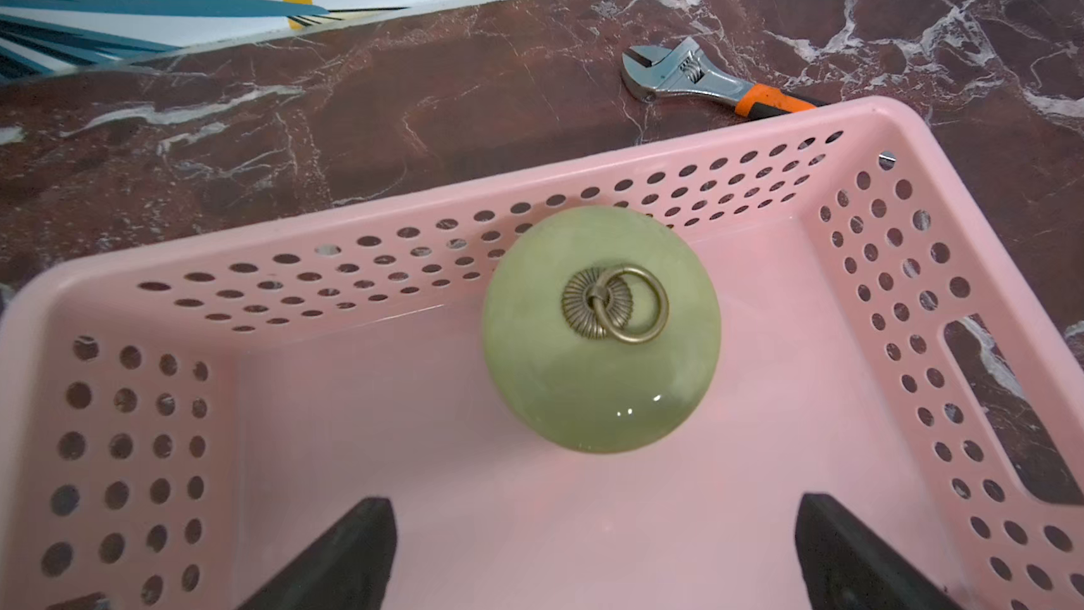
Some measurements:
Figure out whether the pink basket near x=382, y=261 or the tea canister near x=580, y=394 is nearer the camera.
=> tea canister
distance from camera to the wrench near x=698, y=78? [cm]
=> 28.6
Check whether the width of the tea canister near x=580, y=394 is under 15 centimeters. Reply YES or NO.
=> YES
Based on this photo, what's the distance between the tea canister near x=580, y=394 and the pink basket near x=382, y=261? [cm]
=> 10.6
